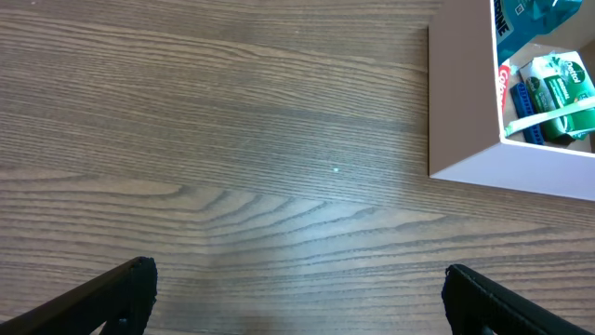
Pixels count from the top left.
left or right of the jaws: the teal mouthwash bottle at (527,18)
right
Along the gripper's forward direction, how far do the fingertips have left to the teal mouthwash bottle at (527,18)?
7.0 inches
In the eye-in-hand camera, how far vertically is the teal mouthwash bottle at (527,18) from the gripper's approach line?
2.9 inches up
